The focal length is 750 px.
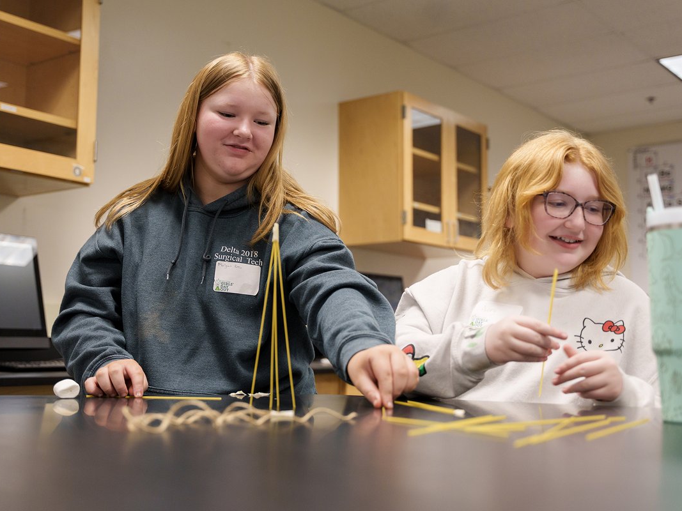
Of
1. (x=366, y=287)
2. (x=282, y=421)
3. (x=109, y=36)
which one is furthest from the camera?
(x=109, y=36)

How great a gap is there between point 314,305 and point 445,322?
0.36 metres

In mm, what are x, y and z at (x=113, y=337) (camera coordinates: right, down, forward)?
(-361, 130, 1202)

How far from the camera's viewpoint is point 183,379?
123 centimetres

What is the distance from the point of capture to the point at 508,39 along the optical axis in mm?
4020

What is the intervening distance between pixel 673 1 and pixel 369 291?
3.12m

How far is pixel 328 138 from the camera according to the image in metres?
3.72

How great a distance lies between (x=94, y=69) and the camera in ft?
7.86

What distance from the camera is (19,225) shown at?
2495 mm

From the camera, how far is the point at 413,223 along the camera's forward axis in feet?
11.8

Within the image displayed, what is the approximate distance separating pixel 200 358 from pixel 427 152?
265cm

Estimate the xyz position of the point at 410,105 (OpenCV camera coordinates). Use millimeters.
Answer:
(331, -722, 3610)

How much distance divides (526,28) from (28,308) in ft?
9.15

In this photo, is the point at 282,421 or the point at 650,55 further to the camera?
the point at 650,55

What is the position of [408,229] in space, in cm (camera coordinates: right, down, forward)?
(32, -12, 354)

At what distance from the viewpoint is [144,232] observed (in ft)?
4.33

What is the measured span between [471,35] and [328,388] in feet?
7.11

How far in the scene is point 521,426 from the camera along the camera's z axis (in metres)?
0.64

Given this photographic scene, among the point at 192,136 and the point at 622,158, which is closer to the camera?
the point at 192,136

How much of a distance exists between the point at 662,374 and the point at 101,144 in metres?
2.45

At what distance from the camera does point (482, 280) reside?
4.75ft

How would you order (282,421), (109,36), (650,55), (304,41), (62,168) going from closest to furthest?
(282,421), (62,168), (109,36), (304,41), (650,55)

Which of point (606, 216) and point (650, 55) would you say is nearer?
point (606, 216)
